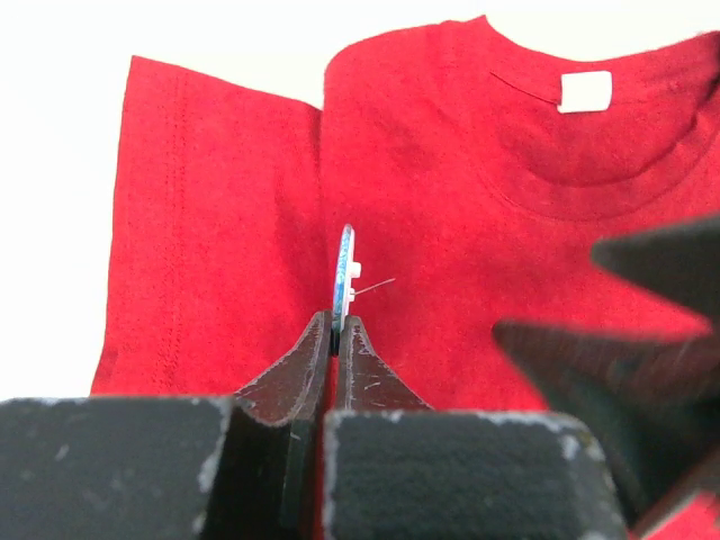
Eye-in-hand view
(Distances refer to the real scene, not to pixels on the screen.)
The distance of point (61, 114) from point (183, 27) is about 70 millimetres.
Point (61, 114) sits 201 millimetres from the camera.
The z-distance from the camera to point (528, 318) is 258 millimetres.
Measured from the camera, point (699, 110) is 261 millimetres away.
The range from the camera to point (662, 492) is 118 millimetres.
